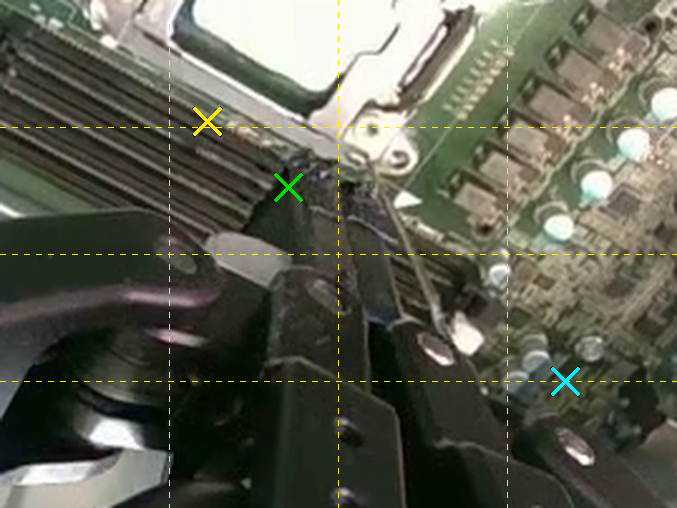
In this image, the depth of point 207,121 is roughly two hundred fifty-five millimetres.
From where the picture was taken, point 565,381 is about three hundred four millimetres away.
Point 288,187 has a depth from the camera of one hundred fifty-six millimetres.
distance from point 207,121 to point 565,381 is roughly one hundred thirty-three millimetres
